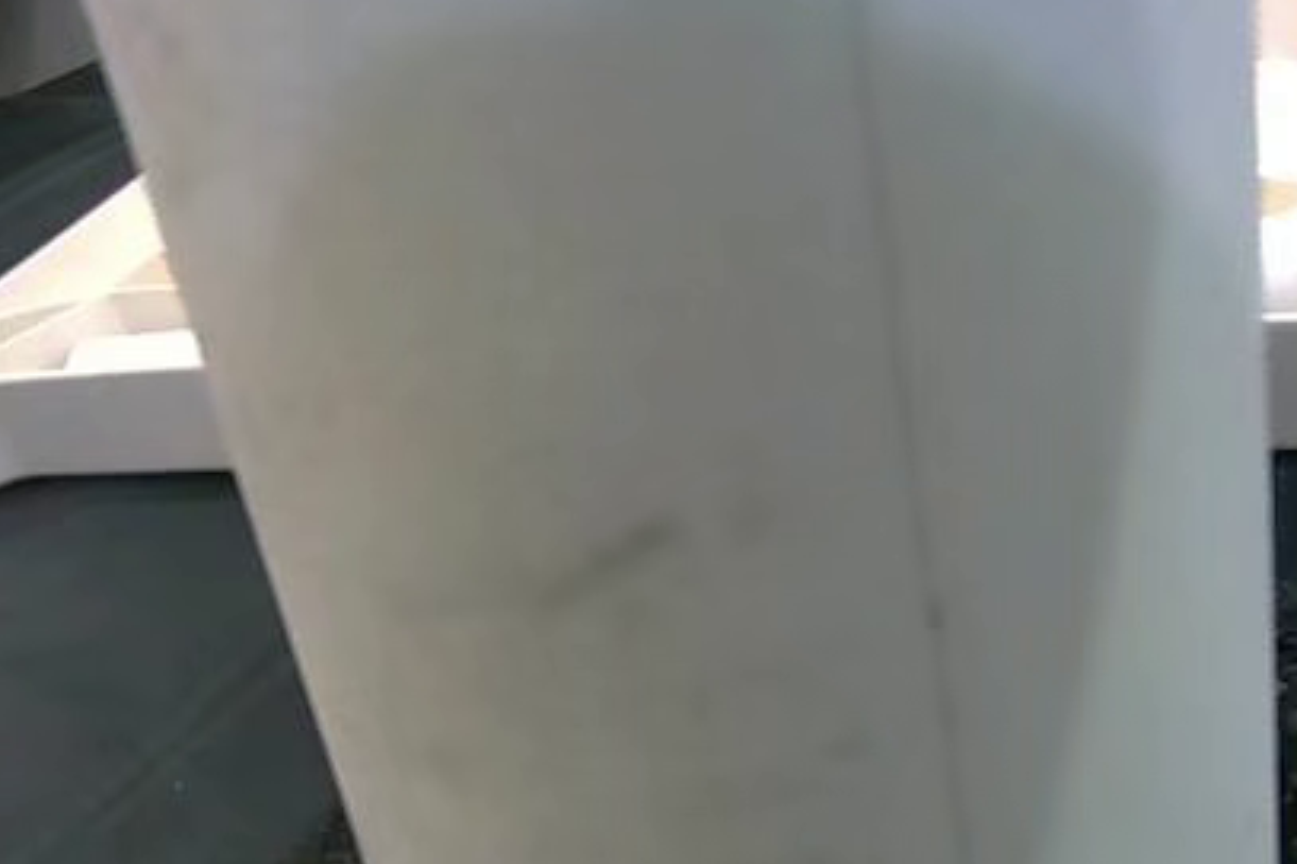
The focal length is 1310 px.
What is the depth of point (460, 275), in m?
0.052
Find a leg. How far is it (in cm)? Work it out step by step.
Position in the image: (712, 610)
Opposite edges: (282, 603), (1271, 538)
Size in the image = √((1271 − 282)² + (603 − 538)²) = 991 px
Actual size ≈ 4.5 cm
Distance from the camera = focal length × actual size ÷ size in the image = 1310 × 4.5 ÷ 991 = 5.9 cm
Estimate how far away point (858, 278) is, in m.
0.052
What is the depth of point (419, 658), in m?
0.056
